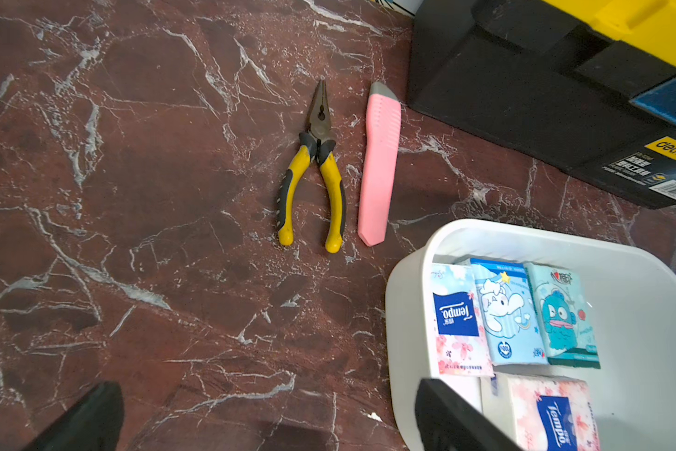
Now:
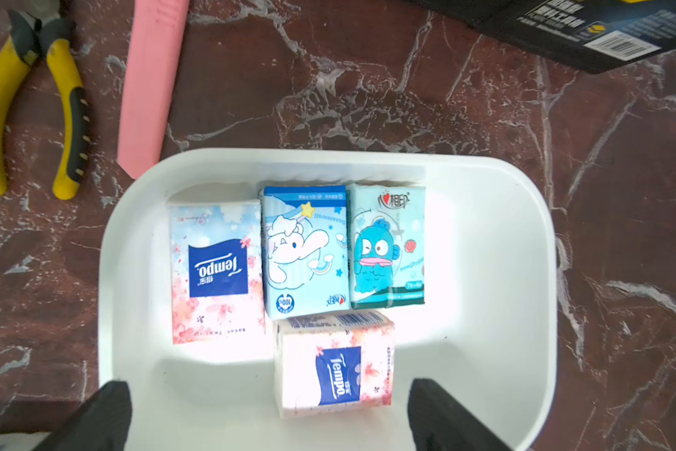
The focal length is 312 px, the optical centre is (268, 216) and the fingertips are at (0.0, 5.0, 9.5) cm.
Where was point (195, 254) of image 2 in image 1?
[438, 300]
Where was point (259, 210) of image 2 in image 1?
[473, 273]
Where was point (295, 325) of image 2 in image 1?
[512, 372]
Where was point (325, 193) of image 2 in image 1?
[513, 266]
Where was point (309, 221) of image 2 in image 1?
[508, 285]
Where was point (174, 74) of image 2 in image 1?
[393, 179]
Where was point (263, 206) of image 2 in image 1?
[474, 270]
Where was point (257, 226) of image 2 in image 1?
[474, 285]
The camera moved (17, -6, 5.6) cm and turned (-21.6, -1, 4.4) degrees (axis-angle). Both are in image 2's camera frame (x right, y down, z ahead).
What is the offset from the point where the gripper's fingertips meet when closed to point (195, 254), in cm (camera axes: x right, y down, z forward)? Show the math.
In image 1: (438, 300)
Lens distortion: small
Without the rotation = (438, 300) rotated by (21.6, 1, -4.4) degrees = (443, 167)
Shift in x = 443 − 195 = 248 px
Pixels from centre = 443 − 268 = 175 px
Depth = (focal length × move right − pixels from centre × move ahead) ÷ shift = (312 × 17 − 175 × 5.6) ÷ 248 = (5304 − 980) ÷ 248 = 4324 ÷ 248 = 17.4 cm
Right of the camera = (x − centre x) × depth ÷ focal length = (195 − 268) × 17.4 ÷ 312 = -4.1 cm
Down from the camera = (y − centre y) × depth ÷ focal length = (254 − 216) × 17.4 ÷ 312 = 2.1 cm
From the fingertips = (right, down, depth) − fingertips = (-4.1, 2.1, 17.4) − (0.0, 5.0, 9.5) = (-4.1, -2.9, 7.9) cm
Would closing now pinch that exact spot? no
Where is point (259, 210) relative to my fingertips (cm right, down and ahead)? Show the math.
In image 1: (473, 273)
Lens distortion: small
Without the rotation = (473, 273) rotated by (21.6, 1, -4.4) degrees = (483, 137)
Shift in x = 483 − 259 = 224 px
Pixels from centre = 483 − 268 = 215 px
Depth = (focal length × move right − pixels from centre × move ahead) ÷ shift = (312 × 17 − 215 × 5.6) ÷ 224 = (5304 − 1204) ÷ 224 = 4100 ÷ 224 = 18.3 cm
Right of the camera = (x − centre x) × depth ÷ focal length = (259 − 268) × 18.3 ÷ 312 = -0.5 cm
Down from the camera = (y − centre y) × depth ÷ focal length = (210 − 216) × 18.3 ÷ 312 = -0.4 cm
From the fingertips = (right, down, depth) − fingertips = (-0.5, -0.4, 18.3) − (0.0, 5.0, 9.5) = (-0.5, -5.4, 8.8) cm
Would closing now pinch that exact spot? no
